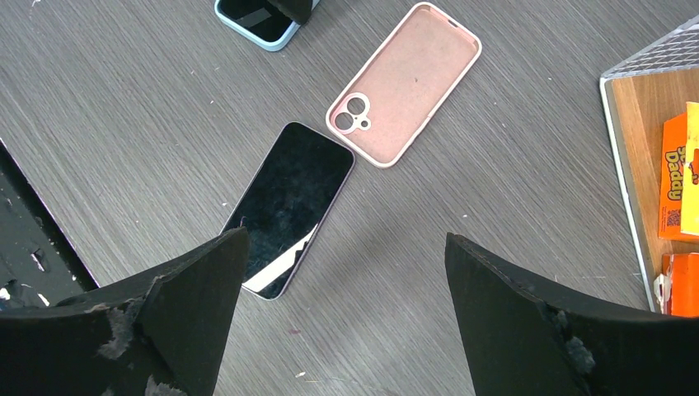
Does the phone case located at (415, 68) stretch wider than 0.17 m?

No

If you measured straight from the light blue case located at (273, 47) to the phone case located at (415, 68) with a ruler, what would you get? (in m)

About 0.132 m

